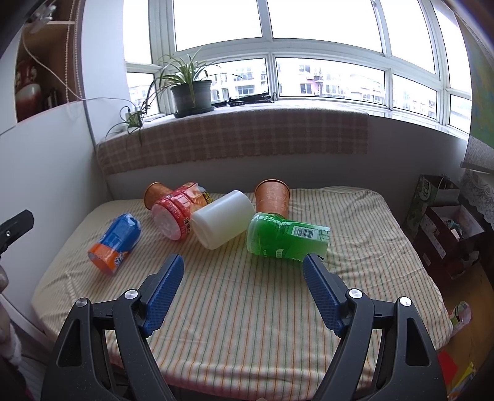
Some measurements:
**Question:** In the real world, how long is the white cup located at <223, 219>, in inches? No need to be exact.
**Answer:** 4 inches

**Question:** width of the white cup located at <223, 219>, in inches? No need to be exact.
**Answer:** 3 inches

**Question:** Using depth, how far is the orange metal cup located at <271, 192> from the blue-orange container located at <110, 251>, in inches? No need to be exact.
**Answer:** 12 inches

